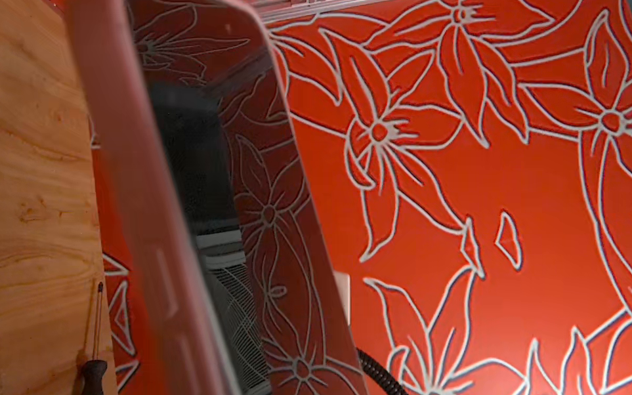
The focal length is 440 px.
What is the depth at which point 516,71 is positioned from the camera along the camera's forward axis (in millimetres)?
758

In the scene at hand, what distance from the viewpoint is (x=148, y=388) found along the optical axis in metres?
0.698

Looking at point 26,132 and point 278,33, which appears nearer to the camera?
point 26,132

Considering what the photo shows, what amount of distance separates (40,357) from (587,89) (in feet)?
2.843

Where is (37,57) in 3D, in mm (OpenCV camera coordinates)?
(-354, -168, 539)

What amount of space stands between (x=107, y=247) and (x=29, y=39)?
1.050ft

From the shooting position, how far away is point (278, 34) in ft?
2.488

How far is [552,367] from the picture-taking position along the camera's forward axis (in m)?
0.713

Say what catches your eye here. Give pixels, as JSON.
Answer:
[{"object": "pink phone case", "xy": [136, 201]}]

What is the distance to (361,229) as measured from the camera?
729mm

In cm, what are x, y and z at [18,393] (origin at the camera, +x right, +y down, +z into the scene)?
(-28.3, 17.2, 41.7)

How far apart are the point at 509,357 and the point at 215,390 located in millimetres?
741

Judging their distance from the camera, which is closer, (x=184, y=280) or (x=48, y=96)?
(x=184, y=280)

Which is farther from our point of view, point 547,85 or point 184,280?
point 547,85

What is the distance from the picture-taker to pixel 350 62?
2.479 ft

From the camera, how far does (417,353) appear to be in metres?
0.712

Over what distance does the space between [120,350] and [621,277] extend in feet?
2.630

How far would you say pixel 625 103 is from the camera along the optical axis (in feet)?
2.478
